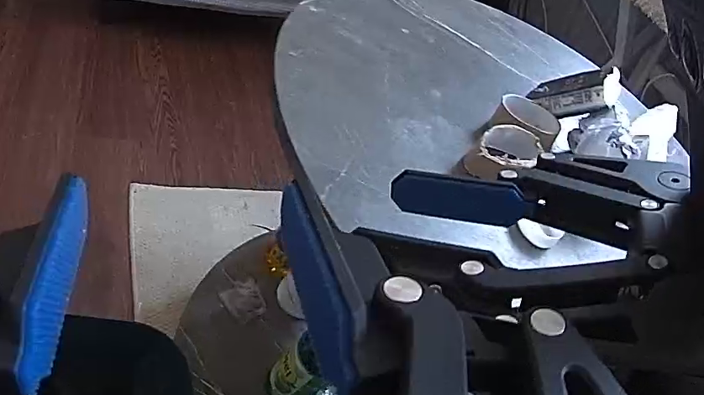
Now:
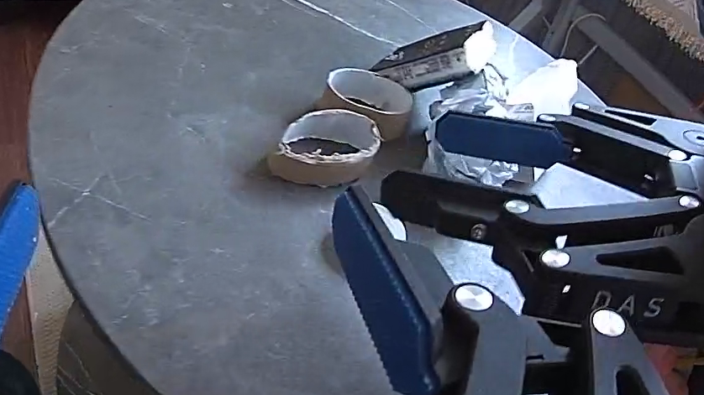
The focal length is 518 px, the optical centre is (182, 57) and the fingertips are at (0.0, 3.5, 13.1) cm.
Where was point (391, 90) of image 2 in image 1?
[543, 115]
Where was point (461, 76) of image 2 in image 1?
[597, 109]
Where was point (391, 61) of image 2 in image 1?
[540, 93]
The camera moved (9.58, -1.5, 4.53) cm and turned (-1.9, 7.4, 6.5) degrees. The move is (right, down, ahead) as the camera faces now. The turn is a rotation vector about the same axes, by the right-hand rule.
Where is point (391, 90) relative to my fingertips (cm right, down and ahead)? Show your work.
Match in image 1: (543, 115)
Lens distortion: too large to triangulate
Depth ≈ 29.4 cm
Right of the camera ≈ 12.6 cm
Down from the camera ≈ 2.0 cm
From the fingertips = (right, down, depth) - fingertips = (12.6, 2.0, 29.4) - (0.0, 3.5, 13.1) = (12.6, -1.5, 16.3) cm
Between the fingers? no
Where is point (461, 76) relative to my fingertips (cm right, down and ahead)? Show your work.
Match in image 1: (597, 109)
Lens distortion: too large to triangulate
Depth ≈ 26.2 cm
Right of the camera ≈ 15.8 cm
Down from the camera ≈ 1.1 cm
From the fingertips = (right, down, depth) - fingertips = (15.8, 1.1, 26.2) - (0.0, 3.5, 13.1) = (15.8, -2.4, 13.1) cm
Between the fingers? no
